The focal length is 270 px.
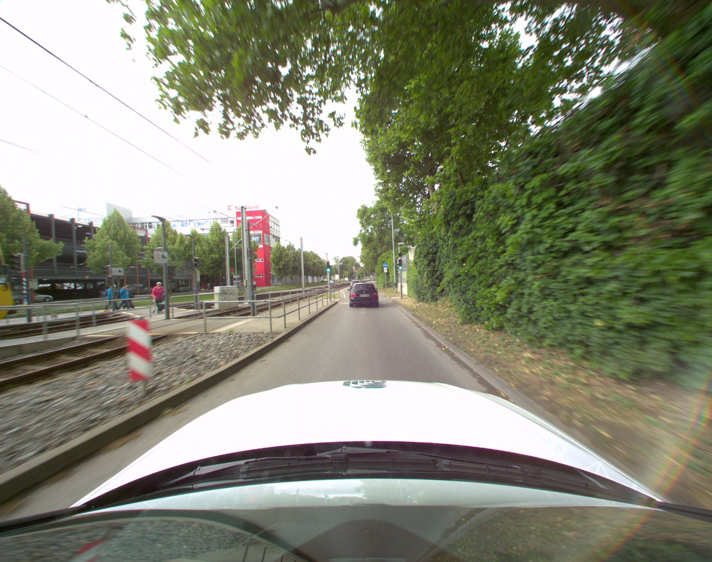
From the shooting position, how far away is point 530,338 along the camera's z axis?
14.7ft

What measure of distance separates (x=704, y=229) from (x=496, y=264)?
220 centimetres

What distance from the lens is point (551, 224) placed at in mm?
3654

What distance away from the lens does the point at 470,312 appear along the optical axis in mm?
7222

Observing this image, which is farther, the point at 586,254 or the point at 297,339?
the point at 297,339

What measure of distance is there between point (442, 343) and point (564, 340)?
2.76m

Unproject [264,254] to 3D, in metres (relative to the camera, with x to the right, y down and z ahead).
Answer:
(-28.33, -7.32, 78.12)

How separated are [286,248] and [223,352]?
68.8 metres

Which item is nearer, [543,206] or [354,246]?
[543,206]

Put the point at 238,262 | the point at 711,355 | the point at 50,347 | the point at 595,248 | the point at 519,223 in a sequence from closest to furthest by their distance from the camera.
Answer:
the point at 711,355 < the point at 595,248 < the point at 519,223 < the point at 50,347 < the point at 238,262

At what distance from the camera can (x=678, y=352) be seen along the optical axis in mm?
2576

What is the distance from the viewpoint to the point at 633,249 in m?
2.80

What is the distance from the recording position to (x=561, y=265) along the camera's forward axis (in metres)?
3.64

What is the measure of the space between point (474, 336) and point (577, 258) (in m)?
3.16

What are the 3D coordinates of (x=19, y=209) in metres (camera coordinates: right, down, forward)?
(-31.08, -6.27, 24.23)

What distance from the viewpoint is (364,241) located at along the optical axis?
46.2 m

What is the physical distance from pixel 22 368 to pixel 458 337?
9.35 m

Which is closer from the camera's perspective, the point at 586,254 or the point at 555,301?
the point at 586,254

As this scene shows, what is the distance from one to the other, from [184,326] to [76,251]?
4390cm

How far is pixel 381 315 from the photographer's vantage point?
12.1 meters

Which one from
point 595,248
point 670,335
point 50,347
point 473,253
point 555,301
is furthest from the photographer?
point 50,347

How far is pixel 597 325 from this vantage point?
3207 mm

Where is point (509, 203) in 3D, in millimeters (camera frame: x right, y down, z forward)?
(2321, -1178, 4162)
